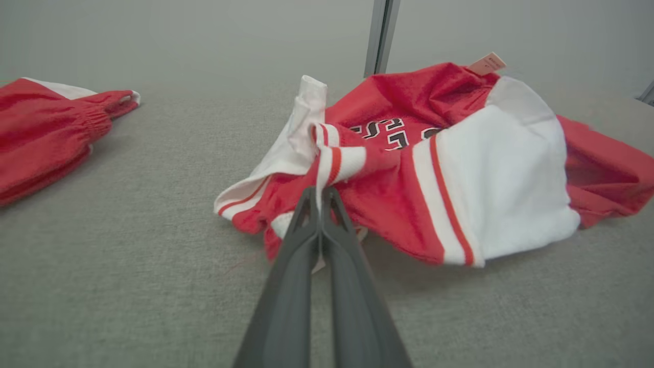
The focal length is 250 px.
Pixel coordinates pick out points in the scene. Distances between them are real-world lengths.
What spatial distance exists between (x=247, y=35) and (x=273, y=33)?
6.4 centimetres

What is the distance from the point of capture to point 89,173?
201 mm

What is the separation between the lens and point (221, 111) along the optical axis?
28.8 cm

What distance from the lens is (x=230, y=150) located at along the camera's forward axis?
227mm

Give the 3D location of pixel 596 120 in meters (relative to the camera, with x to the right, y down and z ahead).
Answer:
(0.366, -0.078, 0.319)

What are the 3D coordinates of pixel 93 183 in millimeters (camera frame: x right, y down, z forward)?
(-185, 5, 192)

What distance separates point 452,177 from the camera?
0.129 m

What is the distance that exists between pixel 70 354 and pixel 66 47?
0.768 metres

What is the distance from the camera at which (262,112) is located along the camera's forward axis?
0.287 m

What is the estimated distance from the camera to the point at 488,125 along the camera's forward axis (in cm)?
16.0

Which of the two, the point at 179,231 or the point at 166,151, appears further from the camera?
the point at 166,151

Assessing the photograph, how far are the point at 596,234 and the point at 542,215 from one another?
8.2 cm

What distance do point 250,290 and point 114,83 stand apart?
75.4 centimetres

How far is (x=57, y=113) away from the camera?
18.5 centimetres

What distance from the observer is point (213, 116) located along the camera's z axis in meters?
0.277

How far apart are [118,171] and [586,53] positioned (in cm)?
116.7

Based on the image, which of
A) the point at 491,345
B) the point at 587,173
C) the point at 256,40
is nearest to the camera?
the point at 491,345

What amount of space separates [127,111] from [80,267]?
212 mm

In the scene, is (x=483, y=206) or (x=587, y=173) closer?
(x=483, y=206)

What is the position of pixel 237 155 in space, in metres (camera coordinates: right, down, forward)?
(-0.078, -0.020, 0.222)

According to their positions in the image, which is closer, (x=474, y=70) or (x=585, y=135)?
(x=585, y=135)

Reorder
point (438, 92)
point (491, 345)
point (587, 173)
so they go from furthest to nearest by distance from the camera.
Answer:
point (438, 92) > point (587, 173) > point (491, 345)

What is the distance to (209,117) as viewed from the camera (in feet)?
0.908
